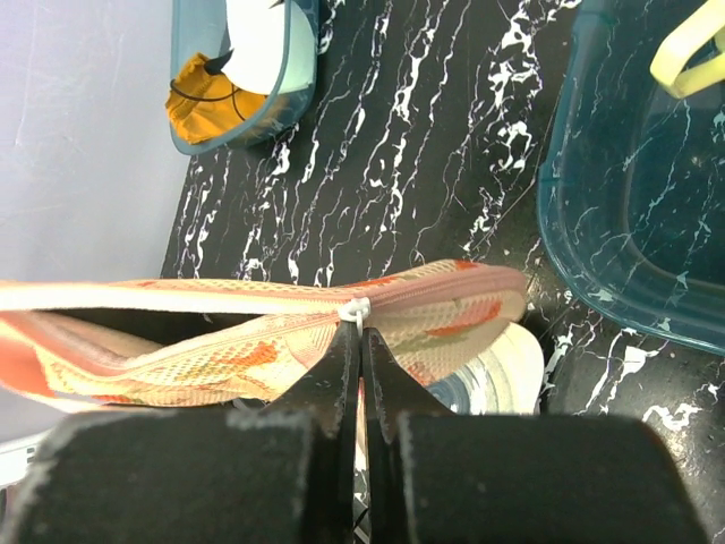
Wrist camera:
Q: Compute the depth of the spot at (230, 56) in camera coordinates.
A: ~572 mm
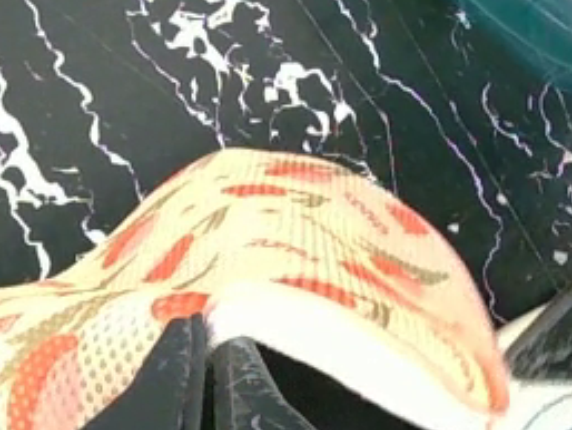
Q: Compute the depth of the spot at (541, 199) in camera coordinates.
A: ~403 mm
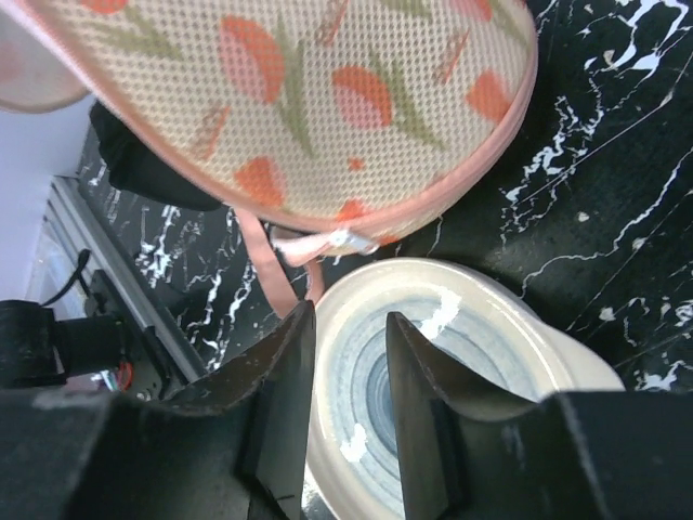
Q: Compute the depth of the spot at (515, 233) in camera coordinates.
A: ~229 mm
